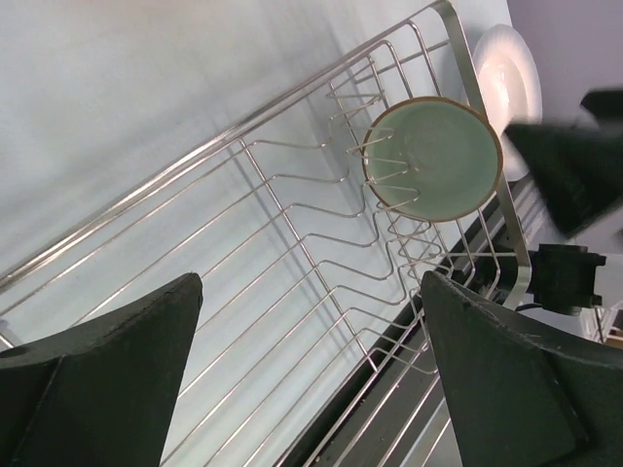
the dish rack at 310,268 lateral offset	left by 0.004 m
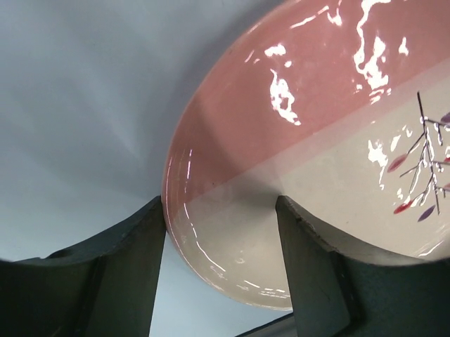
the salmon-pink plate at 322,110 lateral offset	right by 0.046 m
